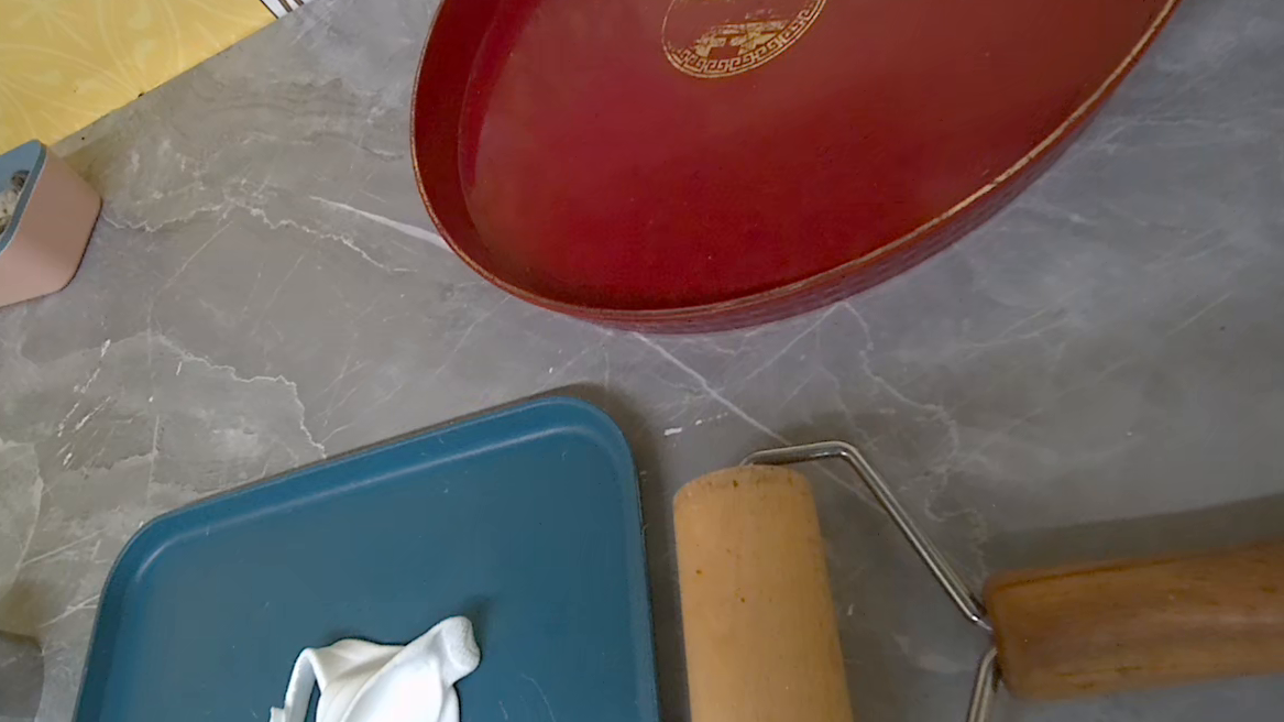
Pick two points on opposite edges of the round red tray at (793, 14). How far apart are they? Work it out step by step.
Physical size ≈ 28.3 cm
Opposite edges: (423, 61), (1134, 61)
Size in pixels = 1134 - 423 = 711 px
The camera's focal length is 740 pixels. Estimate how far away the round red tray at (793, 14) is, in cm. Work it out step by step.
Depth = focal length × physical size / size in pixels = 740 × 28.3 / 711 = 29.5 cm
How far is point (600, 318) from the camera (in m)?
0.26
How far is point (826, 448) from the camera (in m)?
0.21
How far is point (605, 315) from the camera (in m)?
0.26
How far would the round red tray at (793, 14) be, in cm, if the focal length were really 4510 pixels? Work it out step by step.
Depth = focal length × physical size / size in pixels = 4510 × 28.3 / 711 = 179.5 cm
